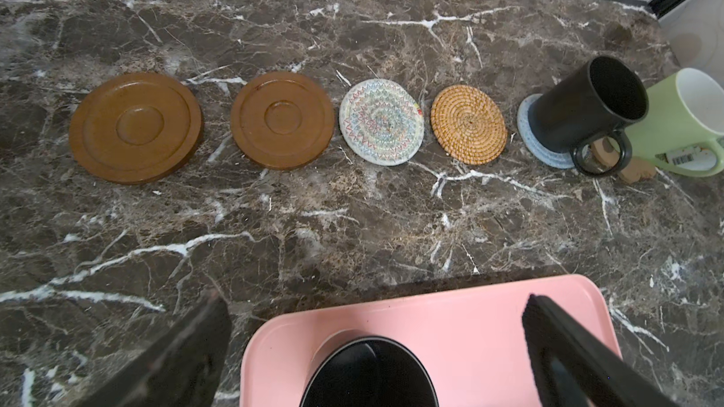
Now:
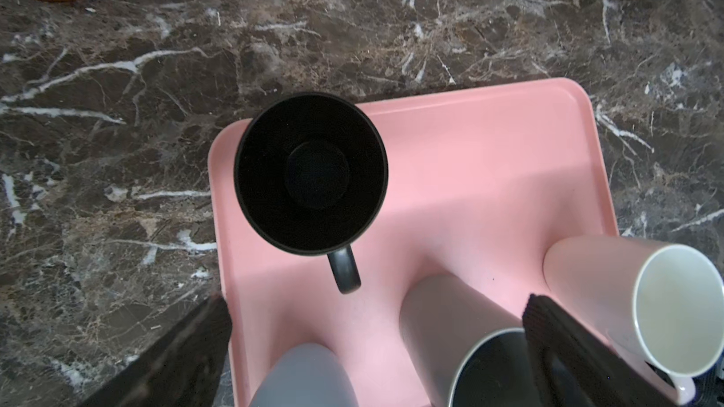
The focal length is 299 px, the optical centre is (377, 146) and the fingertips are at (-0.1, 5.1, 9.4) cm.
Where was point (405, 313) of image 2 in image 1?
out of view
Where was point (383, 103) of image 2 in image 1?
[415, 298]
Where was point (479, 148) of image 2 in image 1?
[506, 347]
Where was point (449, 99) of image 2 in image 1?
[476, 294]
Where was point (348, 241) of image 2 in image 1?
out of view
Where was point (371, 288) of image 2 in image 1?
out of view
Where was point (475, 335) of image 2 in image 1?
out of view
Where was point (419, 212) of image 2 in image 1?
out of view
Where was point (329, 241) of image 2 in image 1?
out of view
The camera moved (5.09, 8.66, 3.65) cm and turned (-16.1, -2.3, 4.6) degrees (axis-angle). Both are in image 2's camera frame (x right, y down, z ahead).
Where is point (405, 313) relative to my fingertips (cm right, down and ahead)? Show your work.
Same point in image 1: out of view, so can't triangulate
Depth by eye ≈ 25.8 cm
Right of the camera ≈ 2.5 cm
Down from the camera ≈ 13.5 cm
Offset = (right, down, depth) - fingertips = (2.5, 13.5, 25.8) - (-0.1, 5.1, 9.4) = (2.6, 8.4, 16.4) cm
If I closed now, would that point be between the fingertips? no
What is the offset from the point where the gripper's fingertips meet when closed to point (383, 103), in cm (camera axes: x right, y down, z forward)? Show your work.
Same point in image 1: (415, 298)
Lens distortion: small, but non-square pixels can throw off triangulation
Depth by eye ≈ 27.8 cm
Right of the camera ≈ 0.6 cm
Down from the camera ≈ -3.7 cm
Offset = (right, down, depth) - fingertips = (0.6, -3.7, 27.8) - (-0.1, 5.1, 9.4) = (0.7, -8.8, 18.4) cm
If I closed now, would that point be between the fingertips? no
